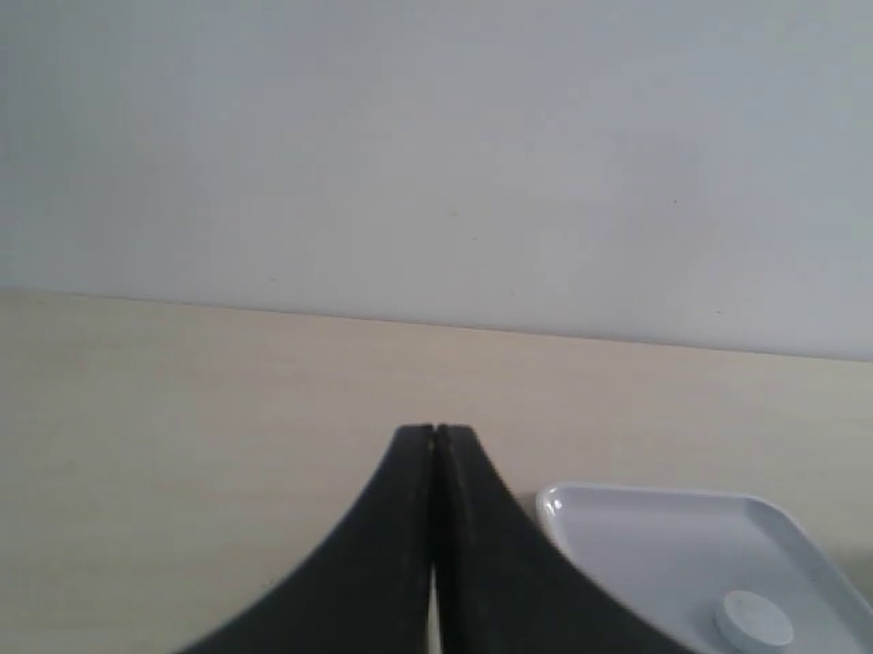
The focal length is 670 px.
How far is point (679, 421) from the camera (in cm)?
61.4
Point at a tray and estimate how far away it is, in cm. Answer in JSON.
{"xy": [641, 495], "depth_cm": 48.5}
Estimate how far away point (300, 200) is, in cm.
65.7
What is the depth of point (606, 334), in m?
0.777
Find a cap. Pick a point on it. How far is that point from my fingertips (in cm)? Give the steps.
Where the fingertips would meet: at (443, 475), depth ≈ 12.0 cm
Cap: at (753, 620), depth ≈ 38.7 cm
Forward = object depth − fingertip depth = 38.7 − 12.0 = 26.7 cm
Right of the fingertips ≈ 18.1 cm
Down from the fingertips ≈ 15.3 cm
Total distance = √(forward² + right² + down²) = √(26.7² + 18.1² + 15.3²) = 35.7 cm
